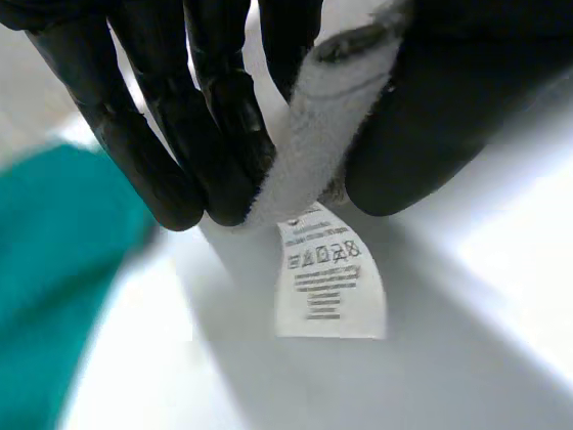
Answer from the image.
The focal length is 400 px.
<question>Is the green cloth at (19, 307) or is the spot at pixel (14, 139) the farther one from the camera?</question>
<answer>I think the spot at pixel (14, 139).</answer>
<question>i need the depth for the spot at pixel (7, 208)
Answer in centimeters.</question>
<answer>Close to 21.6 cm.</answer>
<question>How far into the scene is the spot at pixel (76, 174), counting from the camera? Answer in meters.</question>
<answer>It's 0.237 m away.</answer>
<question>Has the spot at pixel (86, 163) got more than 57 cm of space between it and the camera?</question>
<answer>no</answer>
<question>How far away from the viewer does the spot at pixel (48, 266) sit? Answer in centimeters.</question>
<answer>Looks like 21.7 cm.</answer>
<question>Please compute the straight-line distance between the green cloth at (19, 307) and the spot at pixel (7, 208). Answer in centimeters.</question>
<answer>Around 5.5 cm.</answer>
